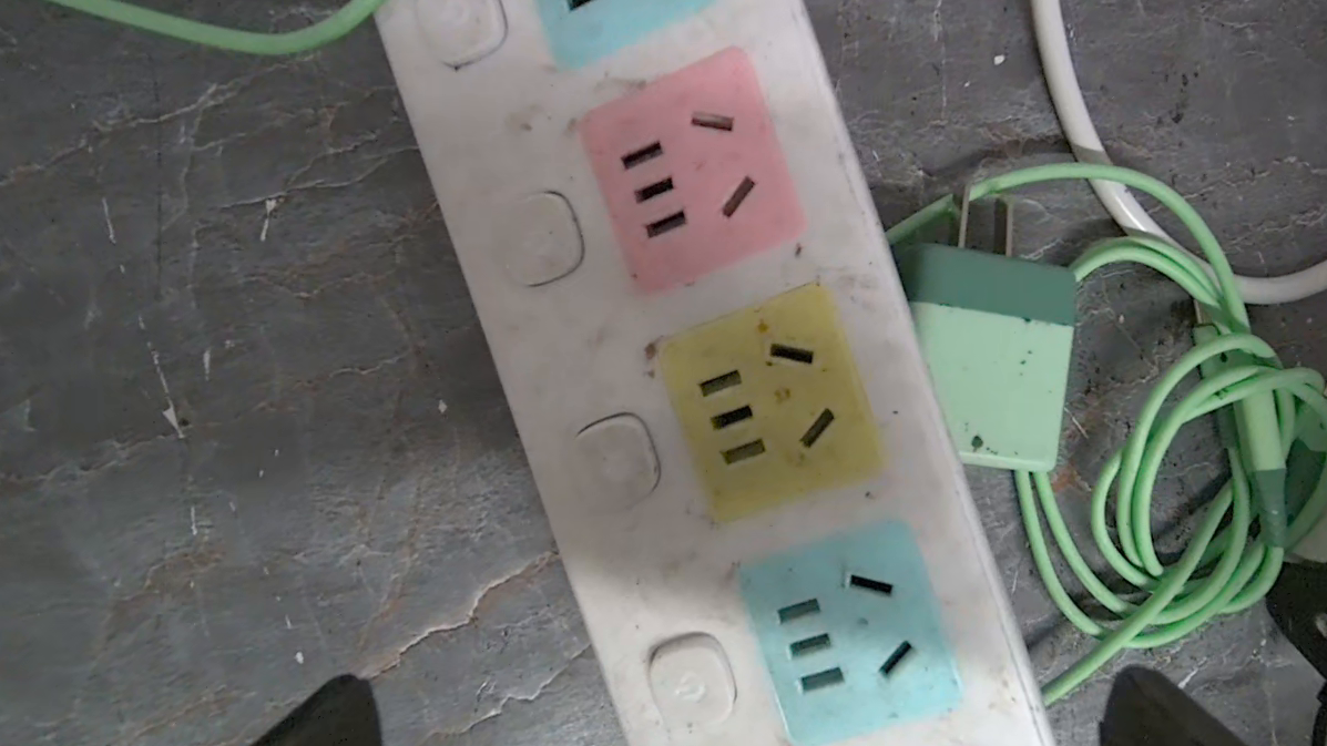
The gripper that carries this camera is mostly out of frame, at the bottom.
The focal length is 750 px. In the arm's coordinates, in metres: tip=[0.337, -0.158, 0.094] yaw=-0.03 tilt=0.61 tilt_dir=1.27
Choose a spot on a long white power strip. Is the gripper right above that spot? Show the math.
Long white power strip: at (608, 64)
Spot straight below the gripper: (689, 619)
Gap right in the picture ≈ -0.017 m
Gap up in the picture ≈ 0.097 m
Picture right, in the arm's axes = (cos(yaw), sin(yaw)) = (cos(-0.03), sin(-0.03)) = (1.000, -0.030)
Picture up, in the arm's axes = (-sin(yaw), cos(yaw)) = (0.030, 1.000)
Move = gap right × picture right + gap up × picture up = -0.017 × (1.000, -0.030) + 0.097 × (0.030, 1.000) = (-0.014, 0.098) m
Goal = tip + move = (0.337, -0.158) + (-0.014, 0.098) = (0.323, -0.060) m
Length of the move = √((-0.014)² + 0.098²) = 0.099 m
Lined up (within 0.02 m)? 0.099 ≥ 0.02, so no
